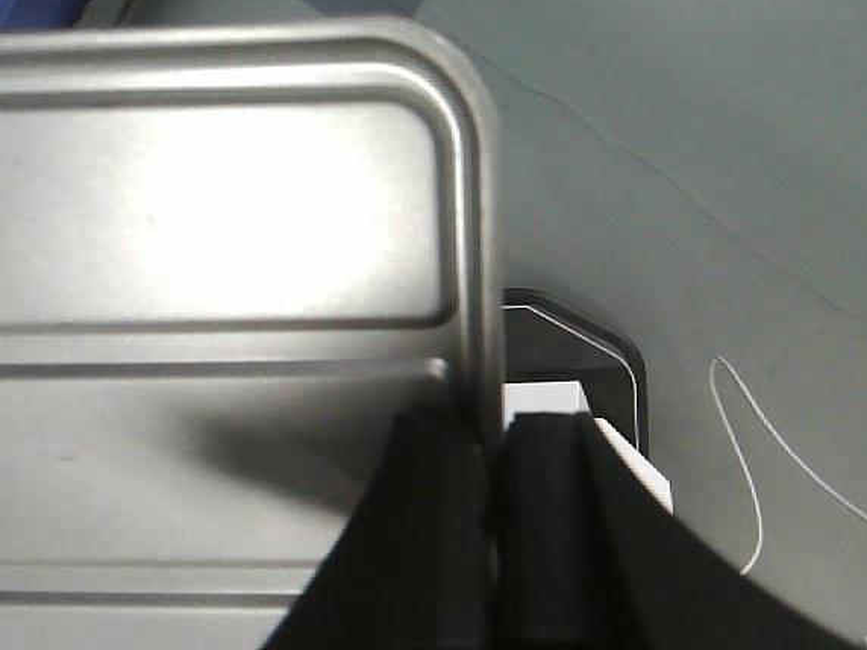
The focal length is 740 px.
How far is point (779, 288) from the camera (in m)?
0.925
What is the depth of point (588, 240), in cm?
92.9
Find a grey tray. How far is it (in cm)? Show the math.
Position in the image: (247, 259)
Opposite edges: (235, 29), (254, 603)
Apparent size = √((254 − 235)² + (603 − 29)²) = 574 px
True size ≈ 9.4 cm
Depth = focal length × true size / apparent size = 740 × 9.4 / 574 = 12.1 cm
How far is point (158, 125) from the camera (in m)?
0.110
